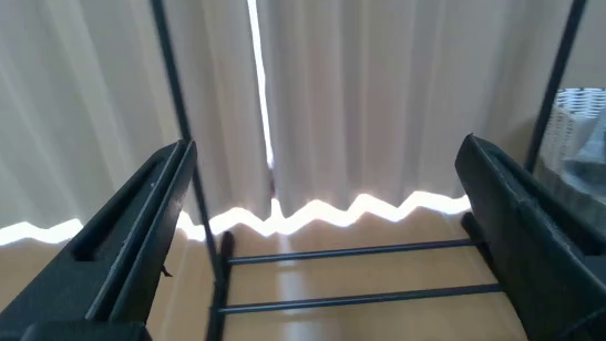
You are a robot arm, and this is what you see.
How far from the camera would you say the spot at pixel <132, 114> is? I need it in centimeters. The camera is 100.2 centimeters from the spot at pixel <132, 114>.
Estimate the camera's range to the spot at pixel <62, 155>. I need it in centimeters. The spot at pixel <62, 155> sits about 105.1 centimeters away.
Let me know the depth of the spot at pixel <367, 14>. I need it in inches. It's roughly 34.8 inches from the lens.
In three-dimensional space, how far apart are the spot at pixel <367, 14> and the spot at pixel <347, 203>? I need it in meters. approx 0.561 meters
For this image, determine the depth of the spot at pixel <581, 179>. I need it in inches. That's 25.8 inches.
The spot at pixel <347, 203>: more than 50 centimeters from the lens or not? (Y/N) Y
